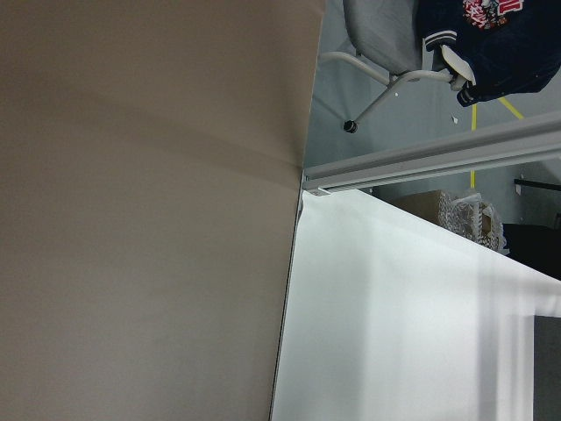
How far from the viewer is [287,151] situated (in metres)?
0.527

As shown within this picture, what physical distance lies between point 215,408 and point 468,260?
2.058 feet

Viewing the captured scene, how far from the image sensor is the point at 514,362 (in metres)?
0.958

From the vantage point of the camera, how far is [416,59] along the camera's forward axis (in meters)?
1.552

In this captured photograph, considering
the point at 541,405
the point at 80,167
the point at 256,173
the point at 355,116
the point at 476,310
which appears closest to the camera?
the point at 80,167

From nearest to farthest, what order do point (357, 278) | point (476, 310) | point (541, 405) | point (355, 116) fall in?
point (357, 278) → point (476, 310) → point (541, 405) → point (355, 116)

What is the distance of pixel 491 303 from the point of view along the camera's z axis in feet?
2.953

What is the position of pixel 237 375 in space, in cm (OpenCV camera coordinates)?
(-4.8, 18.3, 44.5)

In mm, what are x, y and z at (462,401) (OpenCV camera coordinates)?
(348, 370, 779)

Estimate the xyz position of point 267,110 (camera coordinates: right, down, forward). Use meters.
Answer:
(-0.017, -0.124, 0.511)

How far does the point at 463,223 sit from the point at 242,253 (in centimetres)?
150.4

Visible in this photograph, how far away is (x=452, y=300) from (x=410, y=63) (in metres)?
1.035

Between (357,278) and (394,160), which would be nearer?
(394,160)

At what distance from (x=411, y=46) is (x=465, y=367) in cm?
119.1

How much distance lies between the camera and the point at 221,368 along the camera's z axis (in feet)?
1.419

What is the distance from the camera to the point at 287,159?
525 millimetres

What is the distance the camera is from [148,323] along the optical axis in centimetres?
38.7

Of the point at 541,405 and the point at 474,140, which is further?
the point at 541,405

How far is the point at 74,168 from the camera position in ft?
1.172

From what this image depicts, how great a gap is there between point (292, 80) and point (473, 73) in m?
1.185

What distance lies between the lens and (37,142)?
341mm

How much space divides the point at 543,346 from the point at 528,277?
18.4 cm
